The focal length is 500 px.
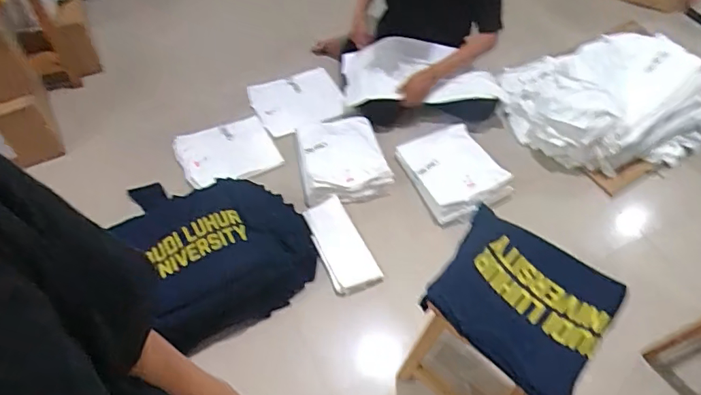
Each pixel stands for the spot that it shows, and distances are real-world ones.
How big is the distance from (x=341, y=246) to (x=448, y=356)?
47.4 cm

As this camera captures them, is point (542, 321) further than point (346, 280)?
No

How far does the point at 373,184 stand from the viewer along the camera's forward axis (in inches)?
66.20

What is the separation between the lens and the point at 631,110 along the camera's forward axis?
1.70m

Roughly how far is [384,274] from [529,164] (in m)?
0.71

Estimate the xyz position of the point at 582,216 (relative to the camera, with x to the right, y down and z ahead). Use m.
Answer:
(0.801, 0.064, 1.730)

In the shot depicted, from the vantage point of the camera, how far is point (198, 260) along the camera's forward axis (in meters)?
1.39

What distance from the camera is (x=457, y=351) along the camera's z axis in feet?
4.47

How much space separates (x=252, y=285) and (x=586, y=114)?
1194 mm

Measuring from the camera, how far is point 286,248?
58.60 inches

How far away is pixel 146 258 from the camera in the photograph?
4.659 ft

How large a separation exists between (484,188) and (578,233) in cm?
37.1

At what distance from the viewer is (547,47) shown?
8.632 ft

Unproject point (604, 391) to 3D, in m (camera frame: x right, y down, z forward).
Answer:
(0.689, 0.525, 1.362)

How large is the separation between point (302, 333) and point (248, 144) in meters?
0.73

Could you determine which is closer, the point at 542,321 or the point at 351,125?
the point at 542,321

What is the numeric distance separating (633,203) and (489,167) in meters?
0.52

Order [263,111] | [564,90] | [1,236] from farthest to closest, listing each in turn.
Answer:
1. [263,111]
2. [564,90]
3. [1,236]

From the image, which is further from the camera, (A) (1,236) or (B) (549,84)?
(B) (549,84)

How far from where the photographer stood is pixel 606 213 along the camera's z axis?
1712 mm

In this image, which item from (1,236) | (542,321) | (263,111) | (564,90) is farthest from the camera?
(263,111)

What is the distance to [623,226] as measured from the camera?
169.3 centimetres

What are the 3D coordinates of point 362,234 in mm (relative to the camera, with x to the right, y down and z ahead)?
(39, 121, 1641)
